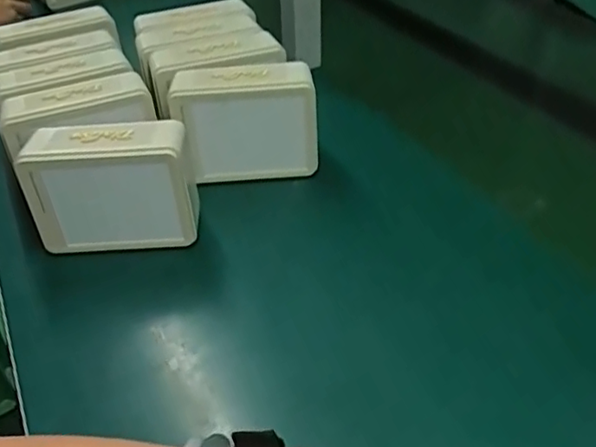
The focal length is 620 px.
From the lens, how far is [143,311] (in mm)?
594

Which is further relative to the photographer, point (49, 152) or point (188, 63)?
point (188, 63)

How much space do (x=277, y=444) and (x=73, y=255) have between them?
34.3 cm

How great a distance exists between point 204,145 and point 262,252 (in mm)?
116

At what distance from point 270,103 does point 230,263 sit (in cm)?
15.2

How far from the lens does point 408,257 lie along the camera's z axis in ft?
2.09

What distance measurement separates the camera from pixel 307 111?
1.852 ft

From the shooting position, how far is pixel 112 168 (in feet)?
1.66

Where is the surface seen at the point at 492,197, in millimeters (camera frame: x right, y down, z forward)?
(216, -28, 694)

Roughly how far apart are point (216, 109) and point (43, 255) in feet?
0.70

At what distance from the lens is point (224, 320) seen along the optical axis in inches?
22.99

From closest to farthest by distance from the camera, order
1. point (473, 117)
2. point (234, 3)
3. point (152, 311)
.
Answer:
point (152, 311) < point (234, 3) < point (473, 117)

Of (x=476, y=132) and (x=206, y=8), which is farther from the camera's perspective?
(x=476, y=132)

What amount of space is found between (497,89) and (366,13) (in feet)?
0.96

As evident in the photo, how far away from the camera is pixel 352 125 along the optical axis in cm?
66.5

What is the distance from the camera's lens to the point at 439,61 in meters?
0.92

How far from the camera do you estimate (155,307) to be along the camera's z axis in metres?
0.59

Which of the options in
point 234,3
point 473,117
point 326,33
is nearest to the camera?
point 234,3

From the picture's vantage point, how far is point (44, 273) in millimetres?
588

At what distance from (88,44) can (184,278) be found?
278 millimetres

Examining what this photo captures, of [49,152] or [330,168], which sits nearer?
[49,152]

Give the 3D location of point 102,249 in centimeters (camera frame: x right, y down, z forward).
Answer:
(-17.7, 2.3, 55.4)

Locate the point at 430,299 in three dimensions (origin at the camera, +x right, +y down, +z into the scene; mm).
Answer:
(139, 79, 651)
